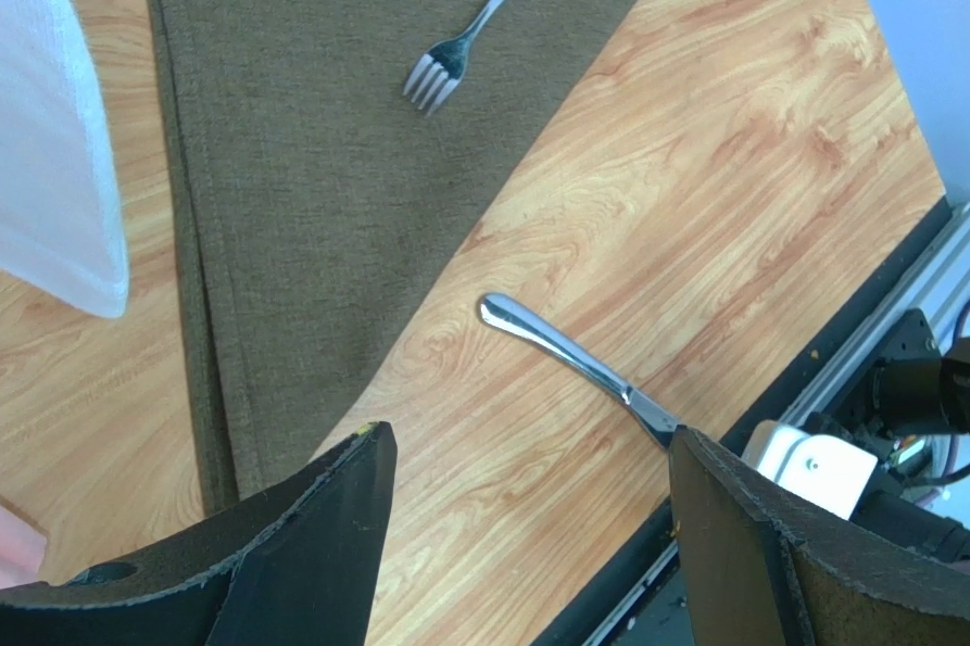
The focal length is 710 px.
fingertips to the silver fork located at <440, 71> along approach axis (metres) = 0.285
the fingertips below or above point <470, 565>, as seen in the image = above
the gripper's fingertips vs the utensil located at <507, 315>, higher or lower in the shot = lower
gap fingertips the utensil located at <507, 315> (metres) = 0.254
